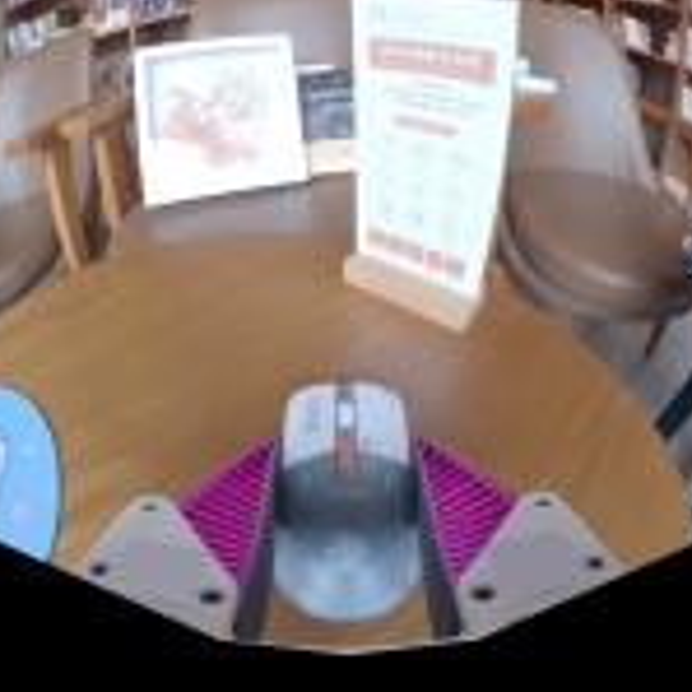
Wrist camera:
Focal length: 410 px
In three-dimensional space, how far apart are point (369,587) and point (276,6)?
~93.6 centimeters

Which of these two is further from the camera: point (369,587), point (58,225)?
Point (58,225)

Distance of point (276,6) from the lens?
~61.6 centimeters

Would you say point (109,109) sits under 30 centimeters away from the camera?
Nope

